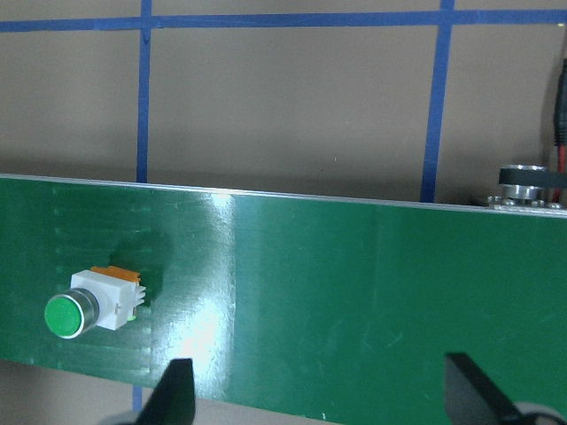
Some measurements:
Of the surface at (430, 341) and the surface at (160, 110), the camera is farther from the surface at (160, 110).
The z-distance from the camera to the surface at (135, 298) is 28.7 centimetres.
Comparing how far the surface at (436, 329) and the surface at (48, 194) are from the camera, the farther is the surface at (48, 194).
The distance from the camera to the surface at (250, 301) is 28.1 centimetres.
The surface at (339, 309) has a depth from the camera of 26.8 centimetres.
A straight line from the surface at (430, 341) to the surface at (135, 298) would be 19.9 centimetres long.
